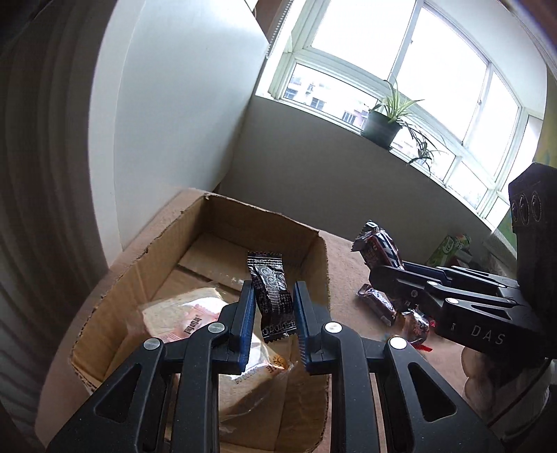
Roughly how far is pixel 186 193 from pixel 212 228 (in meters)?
0.126

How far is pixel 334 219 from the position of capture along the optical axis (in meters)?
0.859

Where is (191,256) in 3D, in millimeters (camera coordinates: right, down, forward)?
(-101, 31, 245)

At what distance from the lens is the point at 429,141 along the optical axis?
0.546 m

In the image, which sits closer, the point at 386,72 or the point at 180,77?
the point at 180,77

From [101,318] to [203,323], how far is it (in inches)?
3.15

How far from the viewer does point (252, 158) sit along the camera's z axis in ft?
2.466

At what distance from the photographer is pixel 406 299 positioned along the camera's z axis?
0.339 ft

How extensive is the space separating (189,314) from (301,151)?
2.271 ft

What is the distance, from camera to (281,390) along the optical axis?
5.98 inches

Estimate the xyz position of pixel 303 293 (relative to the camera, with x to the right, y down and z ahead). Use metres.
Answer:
(0.014, 0.029, 0.098)

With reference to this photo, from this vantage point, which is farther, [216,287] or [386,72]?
[386,72]

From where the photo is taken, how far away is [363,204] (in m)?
0.809

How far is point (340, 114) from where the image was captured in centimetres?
128.6

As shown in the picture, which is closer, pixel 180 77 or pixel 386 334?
pixel 180 77

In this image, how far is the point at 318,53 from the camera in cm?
101.4

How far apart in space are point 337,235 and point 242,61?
2.447 ft

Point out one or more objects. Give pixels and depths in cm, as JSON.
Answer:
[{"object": "wrapped bread slice", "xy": [181, 317], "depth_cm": 14.4}, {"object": "open cardboard box", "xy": [323, 254], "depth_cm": 24.4}, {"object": "small black snack packet", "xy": [272, 296], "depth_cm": 10.4}]
